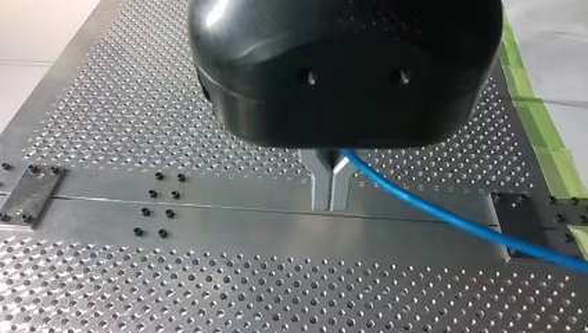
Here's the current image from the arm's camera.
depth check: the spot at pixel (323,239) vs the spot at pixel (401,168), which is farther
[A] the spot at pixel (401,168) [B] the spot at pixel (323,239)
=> A
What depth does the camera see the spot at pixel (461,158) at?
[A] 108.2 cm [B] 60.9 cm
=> B
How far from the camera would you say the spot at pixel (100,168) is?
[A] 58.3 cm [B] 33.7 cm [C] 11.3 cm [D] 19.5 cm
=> A
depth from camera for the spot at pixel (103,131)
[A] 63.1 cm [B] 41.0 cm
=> A
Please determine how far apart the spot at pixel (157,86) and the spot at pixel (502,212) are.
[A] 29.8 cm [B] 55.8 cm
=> B
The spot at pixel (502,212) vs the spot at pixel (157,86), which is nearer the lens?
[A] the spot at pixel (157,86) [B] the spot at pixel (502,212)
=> B
